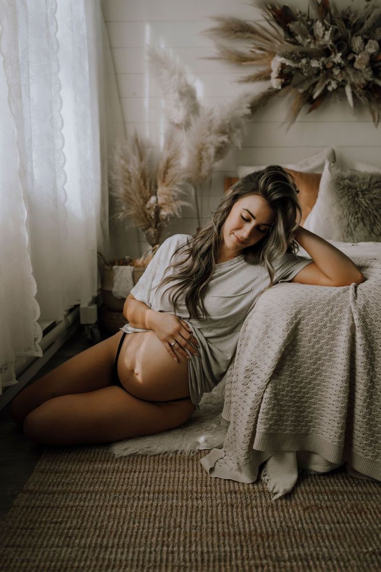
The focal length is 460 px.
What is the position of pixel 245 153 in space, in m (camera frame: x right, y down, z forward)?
(0.39, -0.94, 3.25)

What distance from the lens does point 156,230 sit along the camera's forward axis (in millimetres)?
3055

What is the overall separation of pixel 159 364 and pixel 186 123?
2140 millimetres

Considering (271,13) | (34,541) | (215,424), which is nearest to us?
(34,541)

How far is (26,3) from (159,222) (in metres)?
1.54

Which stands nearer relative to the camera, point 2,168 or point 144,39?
point 2,168

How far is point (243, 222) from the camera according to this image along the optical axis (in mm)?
1478

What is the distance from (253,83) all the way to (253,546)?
2859 millimetres

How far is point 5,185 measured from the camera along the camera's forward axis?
4.74ft

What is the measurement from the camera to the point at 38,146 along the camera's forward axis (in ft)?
6.18

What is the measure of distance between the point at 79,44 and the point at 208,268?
167 centimetres

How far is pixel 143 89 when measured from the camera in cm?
318

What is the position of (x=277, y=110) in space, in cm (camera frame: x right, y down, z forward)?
(60, -122, 318)

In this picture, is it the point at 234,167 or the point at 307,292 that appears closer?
the point at 307,292

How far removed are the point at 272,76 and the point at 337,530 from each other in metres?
2.73

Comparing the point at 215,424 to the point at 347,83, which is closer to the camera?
the point at 215,424

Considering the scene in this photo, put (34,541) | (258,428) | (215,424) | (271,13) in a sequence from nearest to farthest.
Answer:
(34,541) → (258,428) → (215,424) → (271,13)

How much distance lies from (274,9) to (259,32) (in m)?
0.16

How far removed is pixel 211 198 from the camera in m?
3.35

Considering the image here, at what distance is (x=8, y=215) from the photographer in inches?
58.2

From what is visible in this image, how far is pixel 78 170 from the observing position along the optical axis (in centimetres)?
240

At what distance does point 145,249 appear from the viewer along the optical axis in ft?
11.3

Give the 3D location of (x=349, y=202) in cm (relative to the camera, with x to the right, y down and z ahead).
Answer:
(85, -44, 245)
